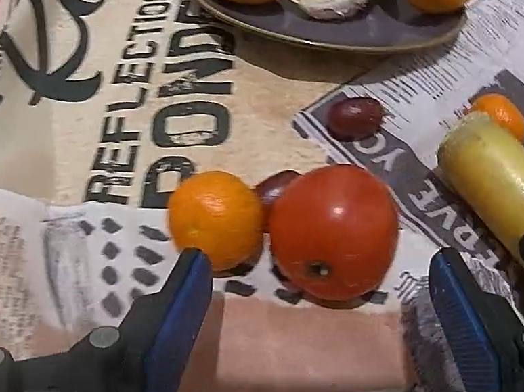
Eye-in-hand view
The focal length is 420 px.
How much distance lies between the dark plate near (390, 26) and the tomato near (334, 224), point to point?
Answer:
Approximately 0.174 m.
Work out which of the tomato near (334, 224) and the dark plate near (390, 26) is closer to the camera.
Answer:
The closer one is the tomato.
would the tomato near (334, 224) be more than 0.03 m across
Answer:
yes
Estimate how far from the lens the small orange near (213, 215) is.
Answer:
The depth is 0.142 m.
